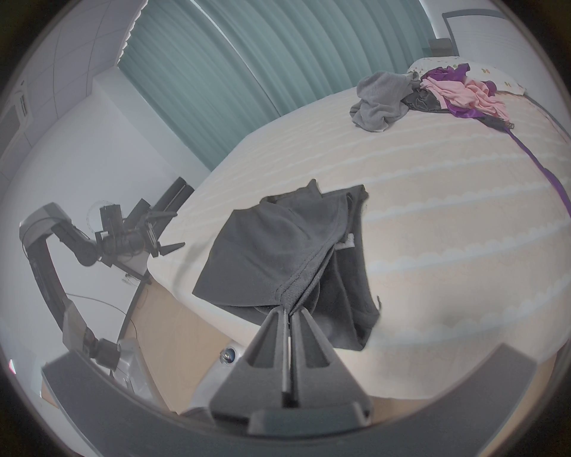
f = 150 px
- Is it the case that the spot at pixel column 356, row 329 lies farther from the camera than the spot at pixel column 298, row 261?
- no
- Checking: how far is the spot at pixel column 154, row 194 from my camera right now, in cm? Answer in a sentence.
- I'd estimate 188.3 centimeters.
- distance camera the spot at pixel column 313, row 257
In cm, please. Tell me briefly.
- 17.9 centimeters from the camera.
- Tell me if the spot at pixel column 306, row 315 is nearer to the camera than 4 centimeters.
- no
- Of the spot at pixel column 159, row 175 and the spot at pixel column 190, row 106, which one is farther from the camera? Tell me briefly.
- The spot at pixel column 159, row 175, by depth.
